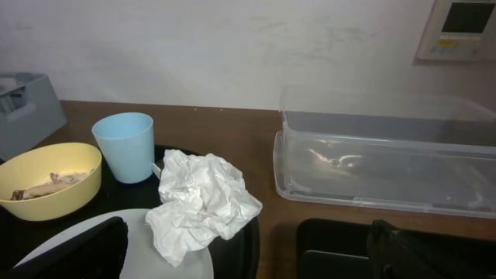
Vertically in the image, from the yellow bowl at (64,158) to the round black tray at (235,253): up or down? -> down
Which way must the yellow bowl at (64,158) move to reach the round black tray at (235,253), left or right? -> right
In the picture, would the round black tray at (235,253) be moved right or left to get to the light-blue cup? -> left
From the camera's view, compared with the napkin at (209,208), is the yellow bowl at (64,158) right or left? -> left
Which way does the yellow bowl at (64,158) have to go in the picture to reach the napkin at (209,208)? Up or down? -> down
With respect to the picture, does the round black tray at (235,253) head down or up to reach the light-blue cup? -> up
